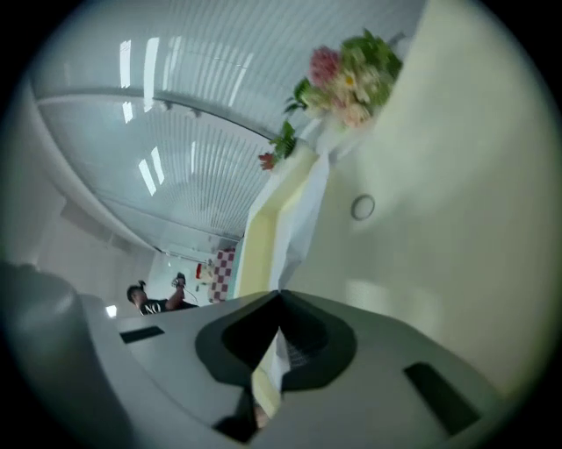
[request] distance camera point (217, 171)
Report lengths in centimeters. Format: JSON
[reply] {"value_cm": 54.9}
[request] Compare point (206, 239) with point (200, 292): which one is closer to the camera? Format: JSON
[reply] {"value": "point (206, 239)"}
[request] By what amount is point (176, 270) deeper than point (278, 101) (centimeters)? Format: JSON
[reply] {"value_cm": 266.2}
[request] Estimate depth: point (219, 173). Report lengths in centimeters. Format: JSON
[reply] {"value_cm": 55.8}
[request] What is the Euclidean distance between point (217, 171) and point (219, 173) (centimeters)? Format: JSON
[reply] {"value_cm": 1.4}
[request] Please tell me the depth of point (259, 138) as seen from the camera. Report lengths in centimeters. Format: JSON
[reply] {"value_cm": 41.1}
